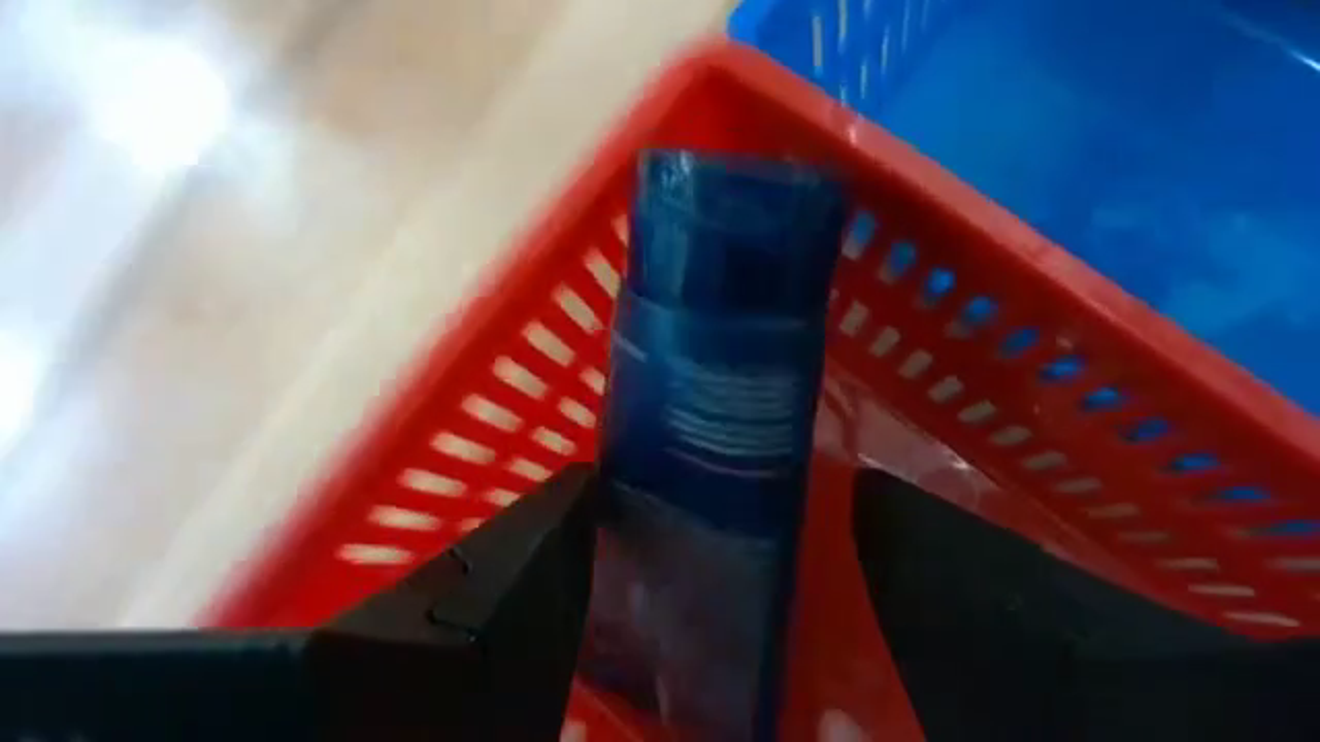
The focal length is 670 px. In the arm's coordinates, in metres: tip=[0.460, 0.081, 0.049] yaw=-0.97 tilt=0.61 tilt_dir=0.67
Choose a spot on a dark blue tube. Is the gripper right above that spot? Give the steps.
Dark blue tube: at (710, 413)
Spot straight below the gripper: (727, 493)
Error right in the image ≈ -0.004 m
Error up in the image ≈ 0.009 m
Image right, in the arm's axes = (cos(yaw), sin(yaw)) = (cos(-0.97), sin(-0.97)) = (0.565, -0.825)
Image up, in the arm's axes = (-sin(yaw), cos(yaw)) = (0.825, 0.565)
Move = error right * image right + error up * image up = -0.004 * (0.565, -0.825) + 0.009 * (0.825, 0.565) = (0.005, 0.008) m
Target = tip + move = (0.460, 0.081) + (0.005, 0.008) = (0.465, 0.089) m
Length of the move = sqrt(0.005^2 + 0.008^2) = 0.009 m
Lined up (within 0.02 m)? 0.009 < 0.02, so yes
